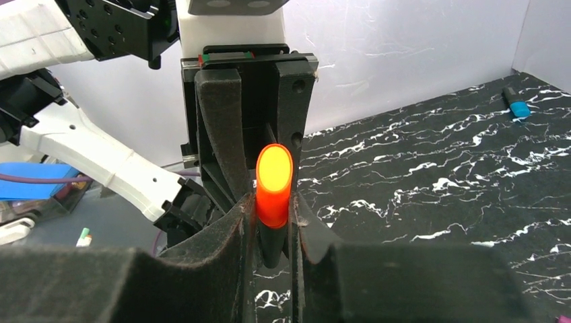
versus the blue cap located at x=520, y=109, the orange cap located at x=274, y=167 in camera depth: closer
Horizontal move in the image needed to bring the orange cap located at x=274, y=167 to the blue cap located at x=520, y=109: right.
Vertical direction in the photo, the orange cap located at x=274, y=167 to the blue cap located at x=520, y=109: up.
